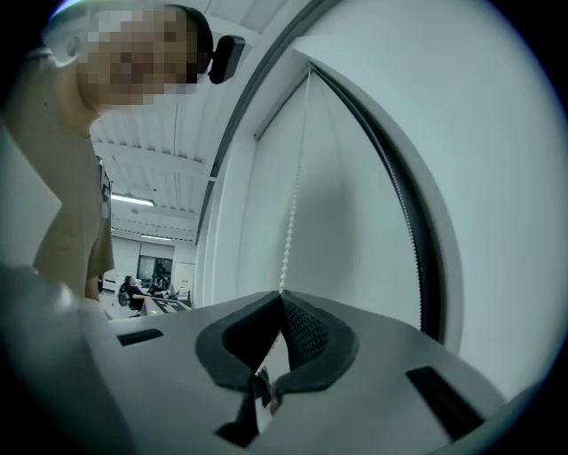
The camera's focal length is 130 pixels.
- pixel <268, 130> distance from viewpoint: 966 mm
- range to pixel <243, 139>: 1034 mm
- 3D distance between pixel <171, 210> and pixel <268, 130>: 3313 mm
- estimated depth of pixel <238, 227>: 781 mm
- relative depth pixel <190, 189> wrt pixel <280, 99>: 1481 mm
- pixel <255, 217> camera depth: 698 mm
